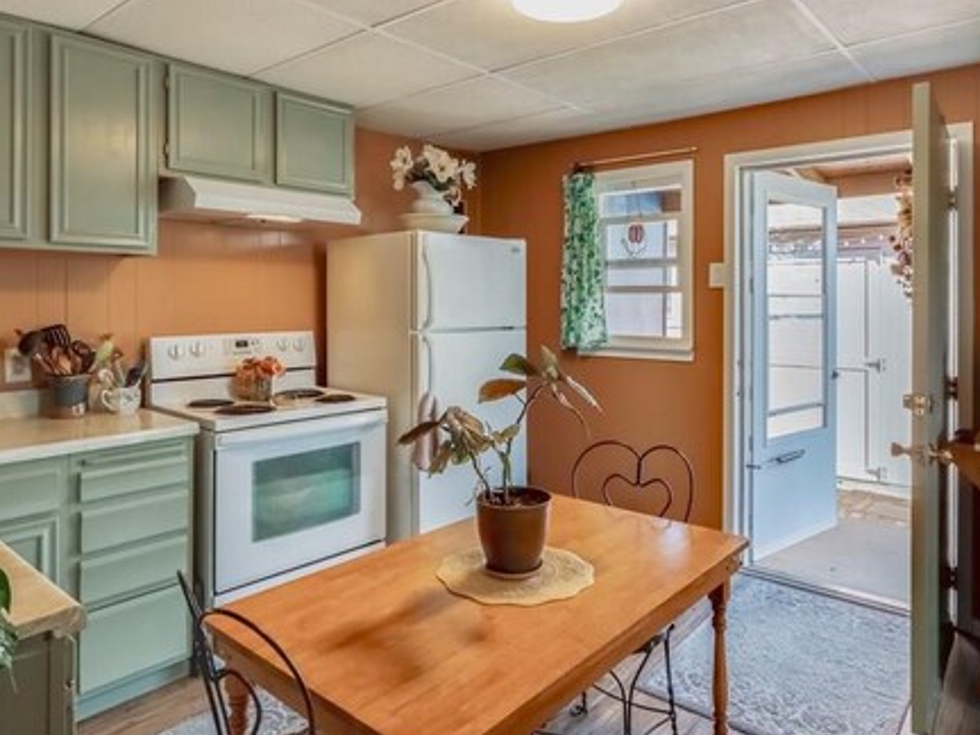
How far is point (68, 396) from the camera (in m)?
2.60
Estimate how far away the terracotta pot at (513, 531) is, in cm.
158.4
